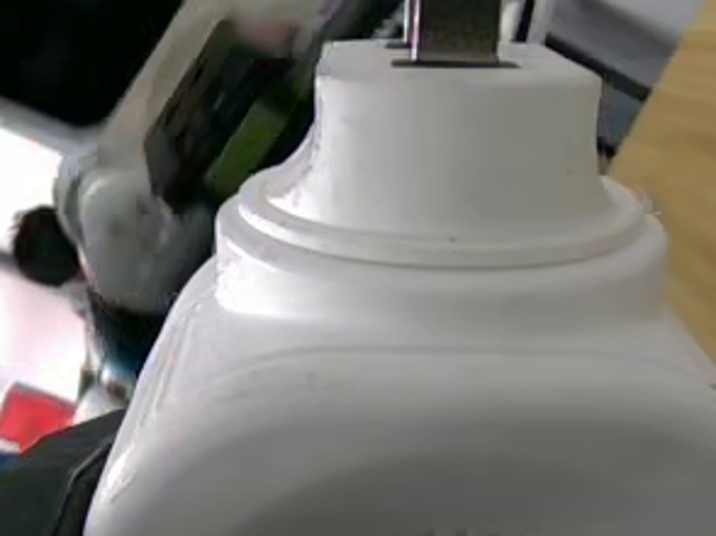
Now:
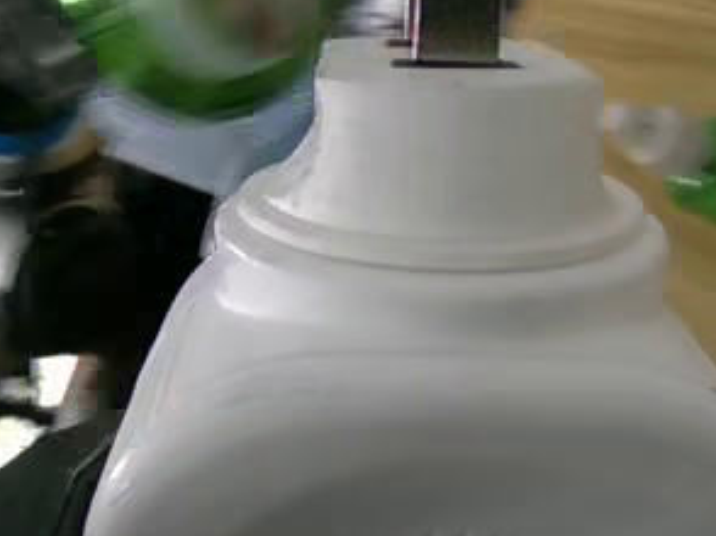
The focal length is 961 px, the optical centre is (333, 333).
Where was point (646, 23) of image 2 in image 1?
out of view
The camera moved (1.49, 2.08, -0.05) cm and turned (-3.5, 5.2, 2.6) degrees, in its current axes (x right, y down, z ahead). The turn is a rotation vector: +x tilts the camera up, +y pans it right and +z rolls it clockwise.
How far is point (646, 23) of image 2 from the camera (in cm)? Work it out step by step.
Match in image 1: out of view, so can't triangulate
Depth by eye ≈ 52.2 cm
